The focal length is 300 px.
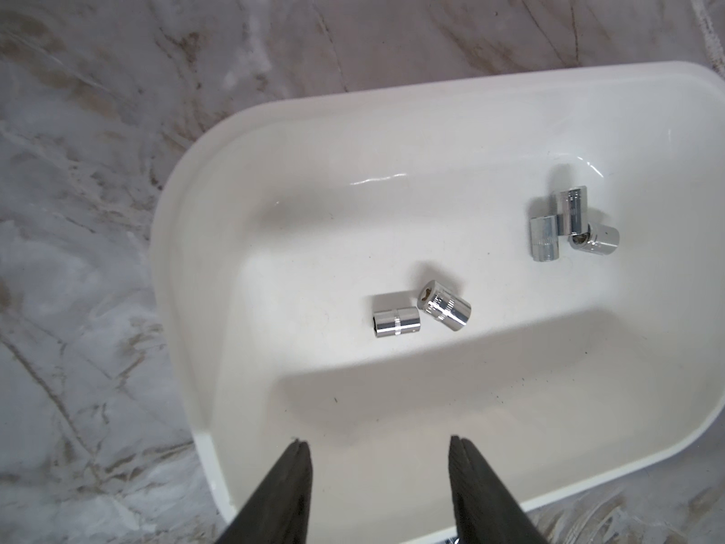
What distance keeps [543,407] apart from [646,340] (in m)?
0.068

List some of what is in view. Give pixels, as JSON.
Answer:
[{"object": "storage box", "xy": [423, 123]}]

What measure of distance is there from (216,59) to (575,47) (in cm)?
19.2

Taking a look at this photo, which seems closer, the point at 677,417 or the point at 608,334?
the point at 677,417

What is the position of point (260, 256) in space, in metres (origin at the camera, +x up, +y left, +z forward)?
(0.007, 0.051, 0.160)

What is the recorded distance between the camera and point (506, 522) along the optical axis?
58mm

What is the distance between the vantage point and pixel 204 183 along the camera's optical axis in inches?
4.22

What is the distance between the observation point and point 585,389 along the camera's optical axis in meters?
0.177

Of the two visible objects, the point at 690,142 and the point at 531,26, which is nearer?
the point at 690,142

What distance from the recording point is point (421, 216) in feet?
0.548

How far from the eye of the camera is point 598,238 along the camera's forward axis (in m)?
0.167

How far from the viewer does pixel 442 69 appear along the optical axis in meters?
0.163

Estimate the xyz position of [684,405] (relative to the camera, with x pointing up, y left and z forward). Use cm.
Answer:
(-6.2, -16.1, 13.9)

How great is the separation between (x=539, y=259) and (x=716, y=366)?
0.294 ft

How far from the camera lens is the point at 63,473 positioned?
0.166 meters

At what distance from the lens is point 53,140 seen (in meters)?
0.148

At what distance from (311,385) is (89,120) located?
15.7cm

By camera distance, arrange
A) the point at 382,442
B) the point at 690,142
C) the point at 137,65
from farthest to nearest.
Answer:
the point at 382,442
the point at 137,65
the point at 690,142
